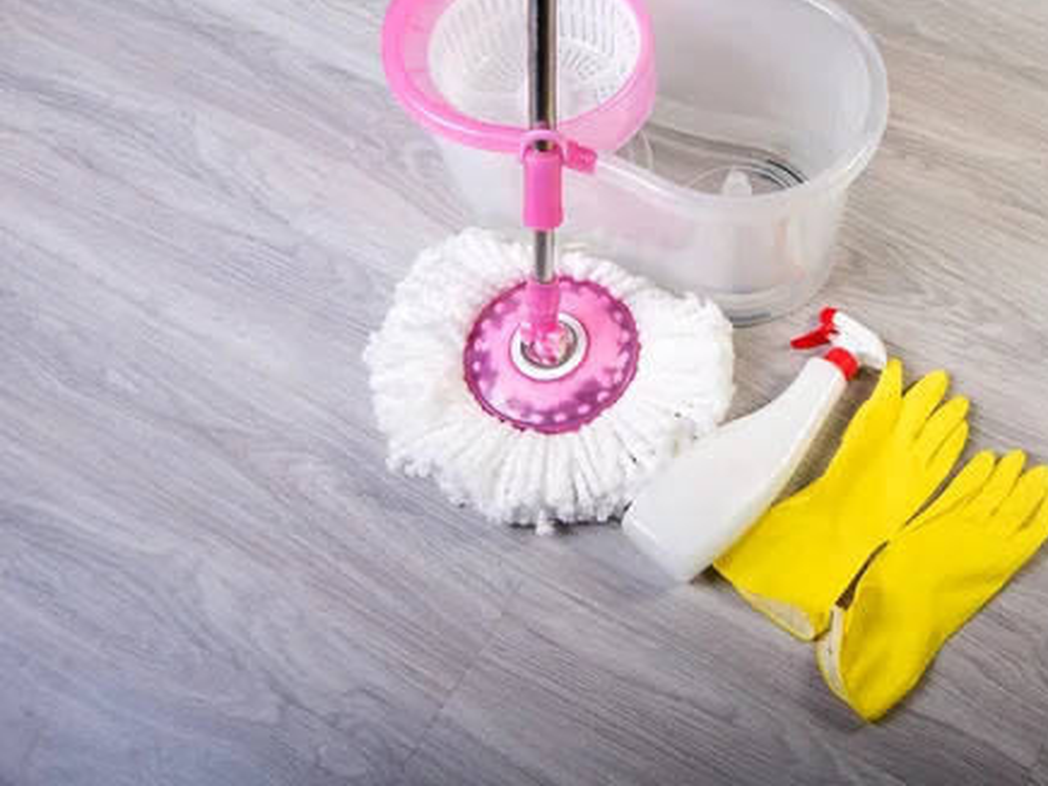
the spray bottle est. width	7 cm
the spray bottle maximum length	27 cm
